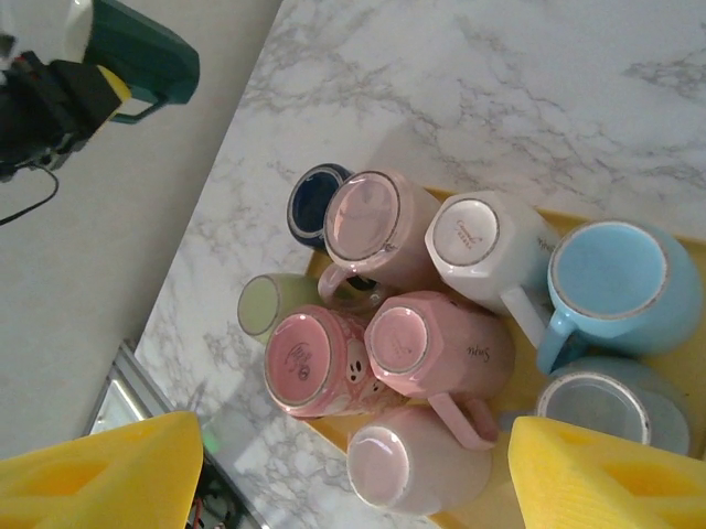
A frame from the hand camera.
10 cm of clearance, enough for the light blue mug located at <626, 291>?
Yes.

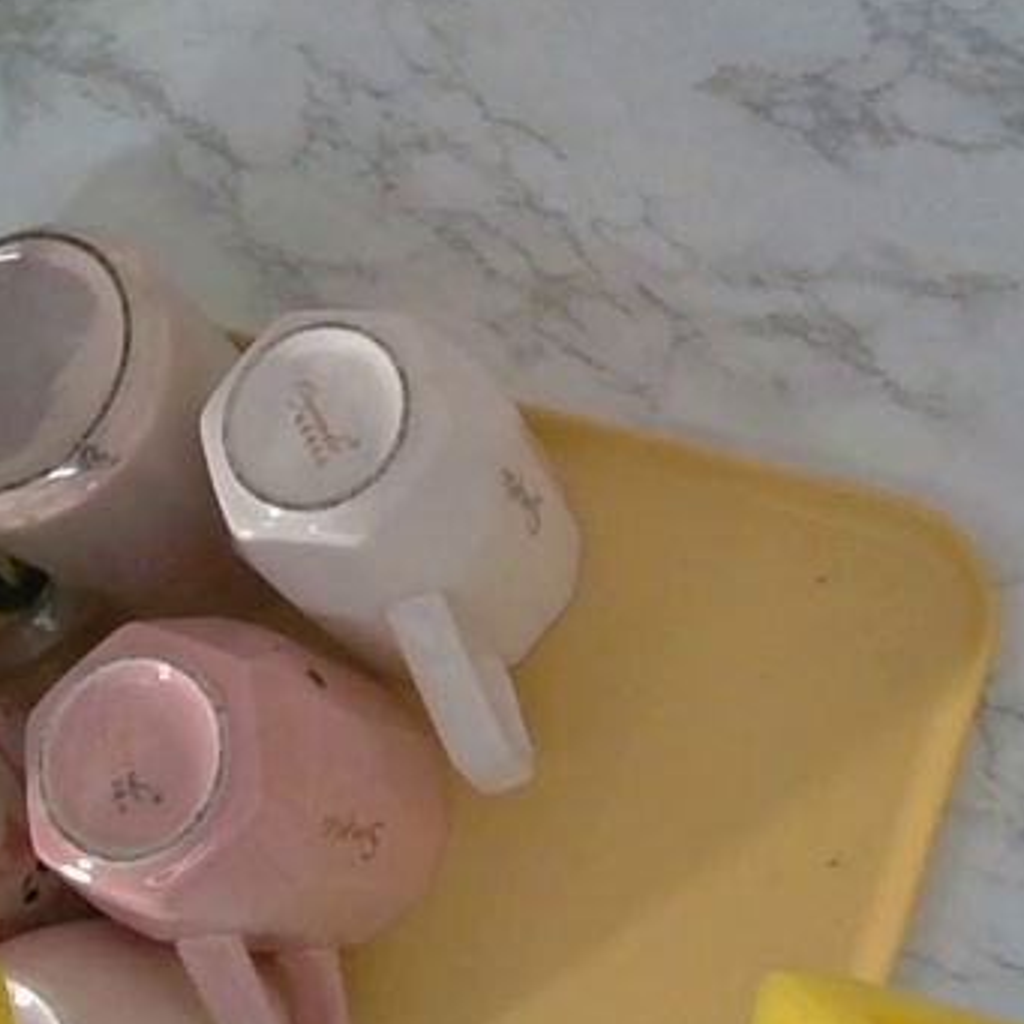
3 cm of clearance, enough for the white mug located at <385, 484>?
No.

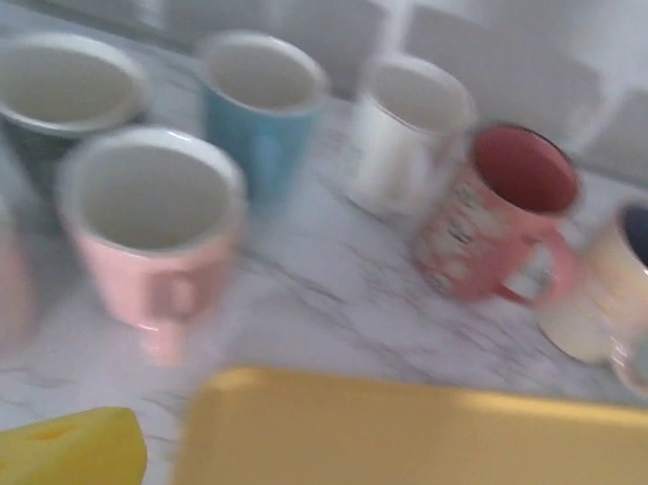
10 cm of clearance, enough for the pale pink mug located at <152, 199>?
Yes.

